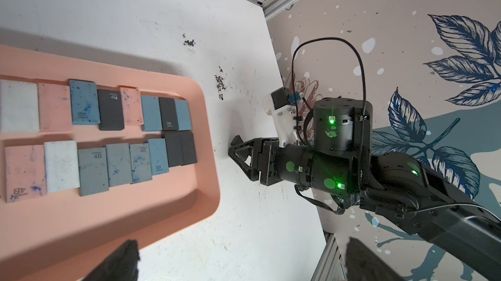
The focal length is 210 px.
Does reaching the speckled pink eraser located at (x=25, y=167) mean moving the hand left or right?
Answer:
The side of the gripper that the speckled pink eraser located at (x=25, y=167) is on is the left.
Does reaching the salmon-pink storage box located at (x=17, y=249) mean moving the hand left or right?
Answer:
The side of the gripper that the salmon-pink storage box located at (x=17, y=249) is on is the left.
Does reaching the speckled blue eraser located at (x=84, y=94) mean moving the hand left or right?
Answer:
The side of the gripper that the speckled blue eraser located at (x=84, y=94) is on is the left.
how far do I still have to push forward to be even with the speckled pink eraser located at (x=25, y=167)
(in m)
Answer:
The approach depth from the fingertips to the speckled pink eraser located at (x=25, y=167) is about 0.090m.
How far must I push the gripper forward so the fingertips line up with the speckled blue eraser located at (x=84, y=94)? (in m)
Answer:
The remaining forward travel before the fingers are even with the speckled blue eraser located at (x=84, y=94) is 0.159m.
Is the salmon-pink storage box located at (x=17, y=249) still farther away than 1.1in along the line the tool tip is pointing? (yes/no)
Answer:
yes
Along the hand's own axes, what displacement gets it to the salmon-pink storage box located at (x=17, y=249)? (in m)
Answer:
The hand-frame displacement from the fingertips to the salmon-pink storage box located at (x=17, y=249) is 0.188m to the left, 0.079m down and 0.054m forward.
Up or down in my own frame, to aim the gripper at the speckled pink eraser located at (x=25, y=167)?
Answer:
To aim directly at the speckled pink eraser located at (x=25, y=167), the end effector must shift, in its own frame, down.
